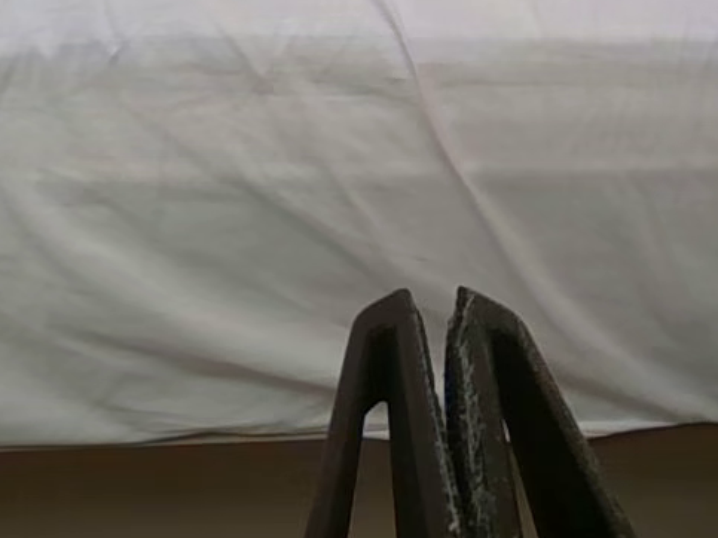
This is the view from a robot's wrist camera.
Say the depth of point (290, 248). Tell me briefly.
Looking through the camera, point (290, 248) is about 49.1cm away.

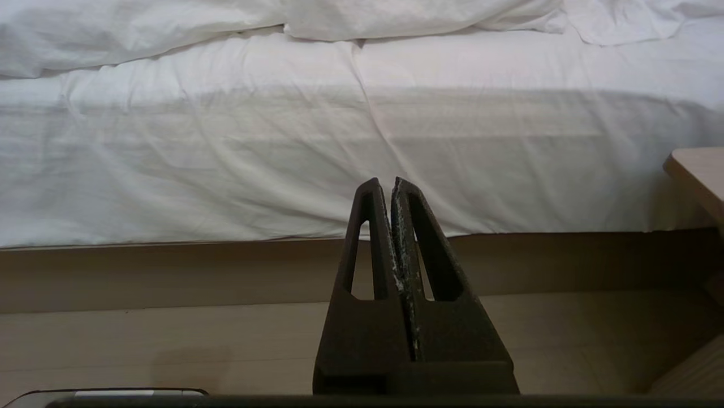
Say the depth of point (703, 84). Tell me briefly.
Looking through the camera, point (703, 84) is about 44.1cm away.

